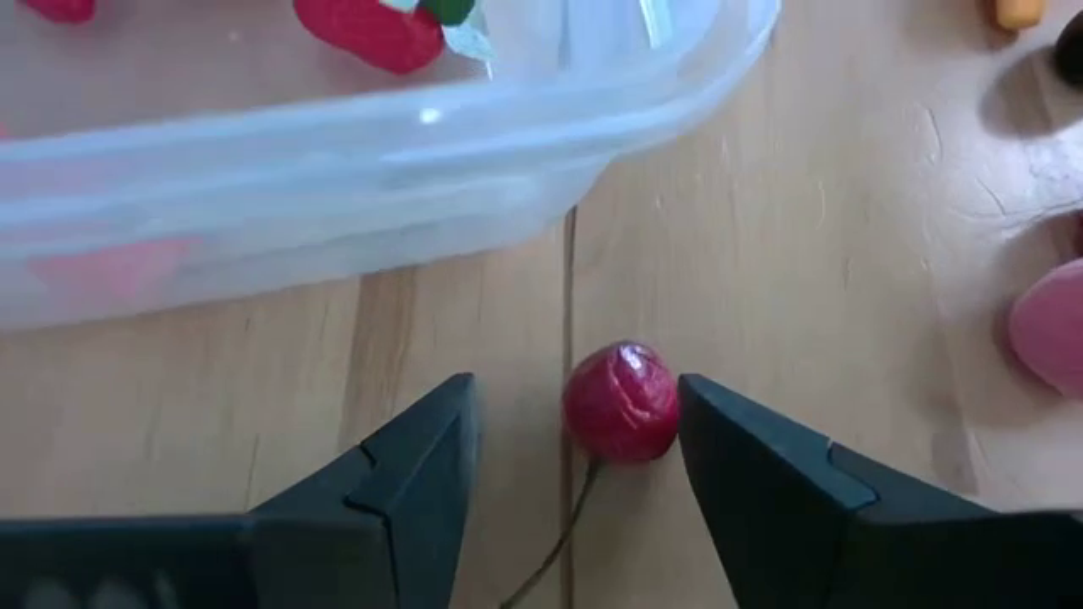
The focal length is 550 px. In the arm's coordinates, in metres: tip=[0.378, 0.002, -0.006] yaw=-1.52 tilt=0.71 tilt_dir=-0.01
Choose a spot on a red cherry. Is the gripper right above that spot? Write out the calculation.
Red cherry: at (621, 403)
Going straight down, the gripper lands at: (592, 395)
Gap right in the picture ≈ 0.004 m
Gap up in the picture ≈ -0.003 m
Picture right, in the arm's axes = (cos(yaw), sin(yaw)) = (cos(-1.52), sin(-1.52)) = (0.051, -0.999)
Picture up, in the arm's axes = (-sin(yaw), cos(yaw)) = (0.999, 0.051)
Move = gap right × picture right + gap up × picture up = 0.004 × (0.051, -0.999) + (-0.003) × (0.999, 0.051) = (-0.003, -0.004) m
New position = tip + move = (0.378, 0.002) + (-0.003, -0.004) = (0.375, -0.002) m
Length of the move = √((-0.003)² + (-0.004)²) = 0.005 m
Lined up (within 0.02 m)? 0.005 < 0.02, so yes
